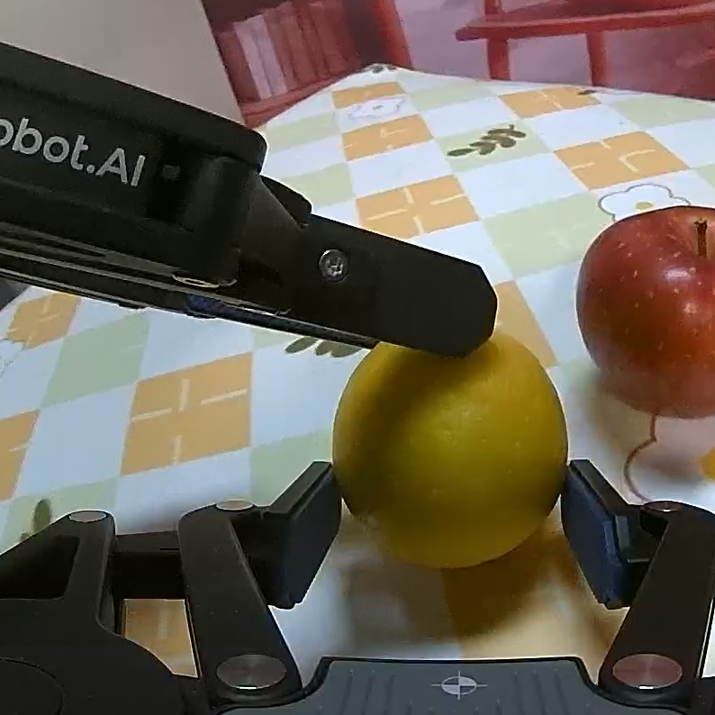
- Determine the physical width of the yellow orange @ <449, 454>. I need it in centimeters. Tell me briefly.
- The breadth of the yellow orange @ <449, 454> is about 4.7 cm.
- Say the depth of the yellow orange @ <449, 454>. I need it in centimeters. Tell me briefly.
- The z-distance from the camera to the yellow orange @ <449, 454> is 12.0 cm.
